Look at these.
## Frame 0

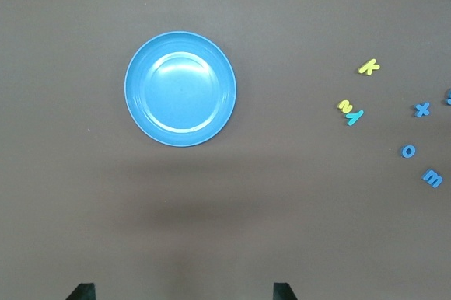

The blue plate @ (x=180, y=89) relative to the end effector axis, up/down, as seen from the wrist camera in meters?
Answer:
0.185 up
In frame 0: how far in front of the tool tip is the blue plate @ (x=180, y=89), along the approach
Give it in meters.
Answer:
0.402
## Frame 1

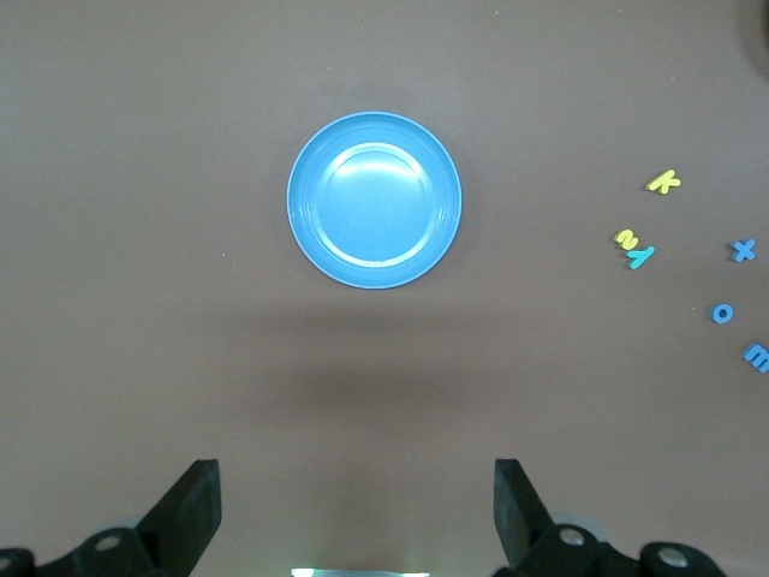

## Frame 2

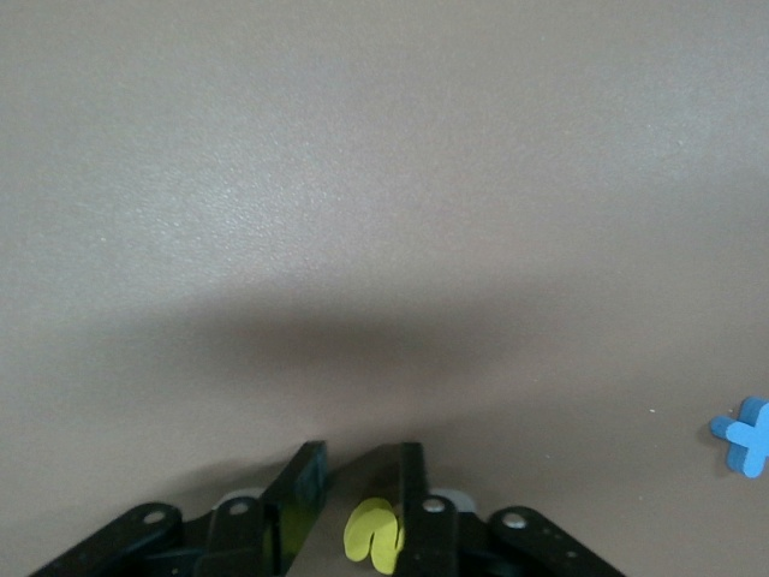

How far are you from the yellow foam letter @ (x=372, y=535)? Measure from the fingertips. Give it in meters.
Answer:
0.022
